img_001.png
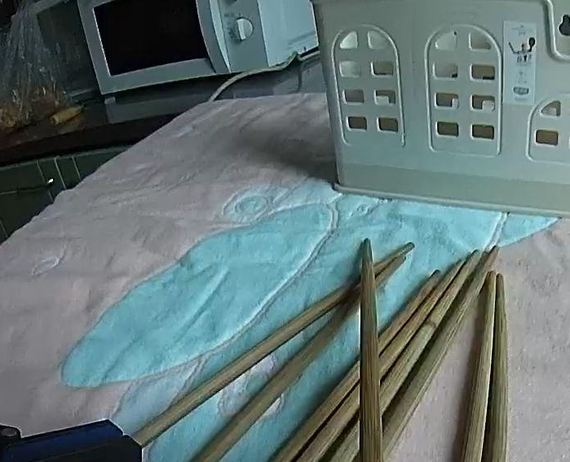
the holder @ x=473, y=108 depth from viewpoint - 28.5 cm.
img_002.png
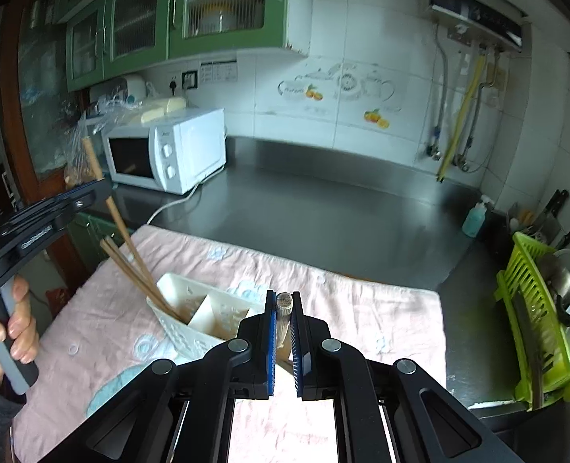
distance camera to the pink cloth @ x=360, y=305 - 45.5 cm.
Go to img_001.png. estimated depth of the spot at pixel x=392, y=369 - 20.2 cm.
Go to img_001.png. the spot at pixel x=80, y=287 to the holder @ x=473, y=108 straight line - 27.5 cm.
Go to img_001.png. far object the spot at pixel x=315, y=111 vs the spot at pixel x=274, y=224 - The spot at pixel x=315, y=111.
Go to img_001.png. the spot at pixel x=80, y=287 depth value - 32.1 cm.
